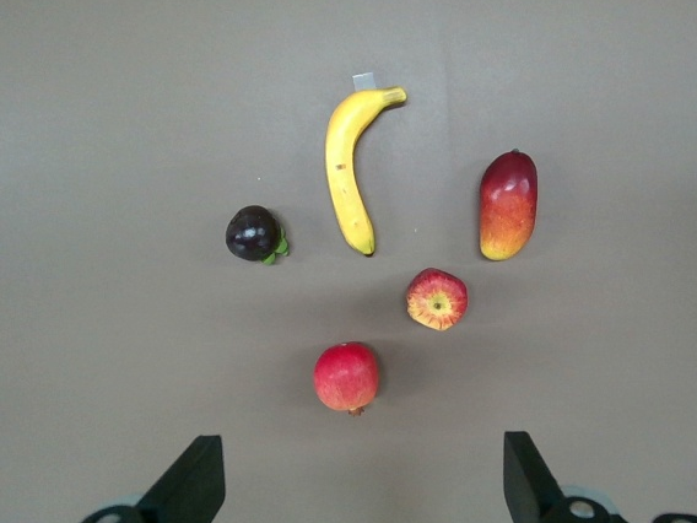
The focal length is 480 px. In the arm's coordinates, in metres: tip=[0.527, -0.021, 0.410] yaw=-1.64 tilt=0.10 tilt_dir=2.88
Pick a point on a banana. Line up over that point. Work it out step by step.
Banana: pixel (356, 112)
Spot straight below the gripper: (394, 252)
Offset right in the picture ≈ -0.038 m
Offset up in the picture ≈ 0.159 m
Picture right, in the arm's axes = (cos(yaw), sin(yaw)) = (cos(-1.64), sin(-1.64)) = (-0.069, -0.998)
Picture up, in the arm's axes = (-sin(yaw), cos(yaw)) = (0.998, -0.069)
Move = offset right · picture right + offset up · picture up = -0.038 · (-0.069, -0.998) + 0.159 · (0.998, -0.069) = (0.161, 0.027) m
Goal = tip + move = (0.527, -0.021) + (0.161, 0.027) = (0.688, 0.006) m
Length of the move = √(0.161² + 0.027²) = 0.163 m
Lined up already (within 0.02 m)? 0.163 ≥ 0.02, so no
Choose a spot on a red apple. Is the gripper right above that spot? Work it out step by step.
Red apple: pixel (437, 298)
Spot straight below the gripper: (394, 252)
Offset right in the picture ≈ 0.047 m
Offset up in the picture ≈ -0.043 m
Picture right, in the arm's axes = (cos(yaw), sin(yaw)) = (cos(-1.64), sin(-1.64)) = (-0.069, -0.998)
Picture up, in the arm's axes = (-sin(yaw), cos(yaw)) = (0.998, -0.069)
Move = offset right · picture right + offset up · picture up = 0.047 · (-0.069, -0.998) + (-0.043) · (0.998, -0.069) = (-0.046, -0.044) m
Goal = tip + move = (0.527, -0.021) + (-0.046, -0.044) = (0.481, -0.065) m
Length of the move = √((-0.046)² + (-0.044)²) = 0.064 m
Lined up (within 0.02 m)? 0.064 ≥ 0.02, so no
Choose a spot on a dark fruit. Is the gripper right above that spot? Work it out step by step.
Dark fruit: pixel (254, 233)
Spot straight below the gripper: (394, 252)
Offset right in the picture ≈ -0.152 m
Offset up in the picture ≈ 0.031 m
Picture right, in the arm's axes = (cos(yaw), sin(yaw)) = (cos(-1.64), sin(-1.64)) = (-0.069, -0.998)
Picture up, in the arm's axes = (-sin(yaw), cos(yaw)) = (0.998, -0.069)
Move = offset right · picture right + offset up · picture up = -0.152 · (-0.069, -0.998) + 0.031 · (0.998, -0.069) = (0.041, 0.150) m
Goal = tip + move = (0.527, -0.021) + (0.041, 0.150) = (0.568, 0.129) m
Length of the move = √(0.041² + 0.150²) = 0.156 m
Lined up (within 0.02 m)? 0.156 ≥ 0.02, so no
